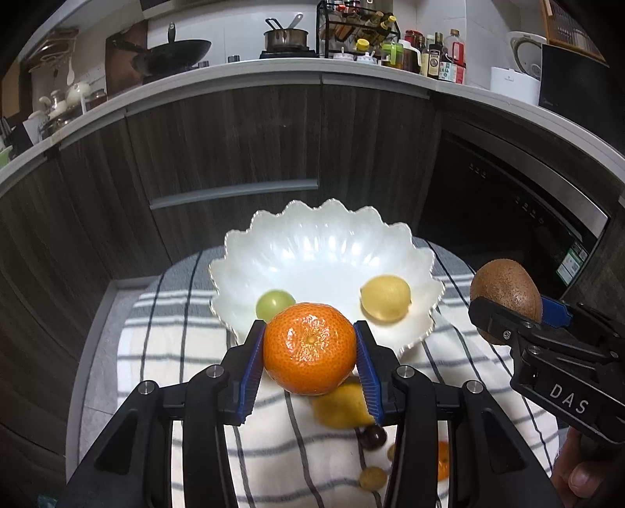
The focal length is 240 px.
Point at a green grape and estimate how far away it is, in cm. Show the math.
Location: (274, 303)
Edge pixels: (256, 314), (288, 292)
Span in the image = sqrt((288 - 256)^2 + (314 - 292)^2) = 39 px
Real span ≈ 4.3 cm
Distance = focal length * real span / span in the image = 240 * 4.3 / 39 = 26.5 cm
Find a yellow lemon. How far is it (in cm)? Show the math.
Location: (386, 298)
Edge pixels: (385, 274), (385, 324)
Span in the image = 324 - 274 = 50 px
Real span ≈ 5.9 cm
Distance = focal length * real span / span in the image = 240 * 5.9 / 50 = 28.3 cm
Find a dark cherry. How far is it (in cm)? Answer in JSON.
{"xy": [373, 437], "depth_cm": 17.7}
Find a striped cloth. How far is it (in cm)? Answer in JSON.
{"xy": [168, 340], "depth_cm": 26.6}
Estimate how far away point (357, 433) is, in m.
0.195
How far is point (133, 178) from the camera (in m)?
0.592
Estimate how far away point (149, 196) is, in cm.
65.1
